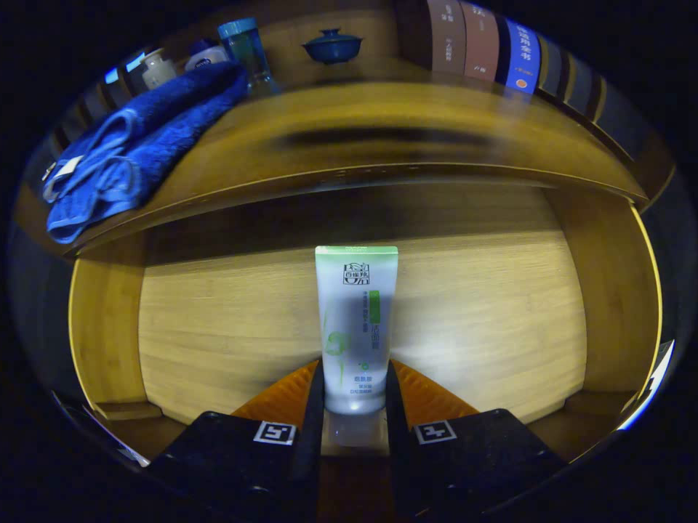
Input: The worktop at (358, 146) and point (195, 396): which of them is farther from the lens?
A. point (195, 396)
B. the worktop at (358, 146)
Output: A
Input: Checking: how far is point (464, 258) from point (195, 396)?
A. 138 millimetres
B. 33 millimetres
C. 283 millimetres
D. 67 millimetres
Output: C
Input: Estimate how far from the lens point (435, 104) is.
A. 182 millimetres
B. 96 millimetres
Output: B
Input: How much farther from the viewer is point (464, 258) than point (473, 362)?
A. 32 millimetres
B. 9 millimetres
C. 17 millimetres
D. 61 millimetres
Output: A
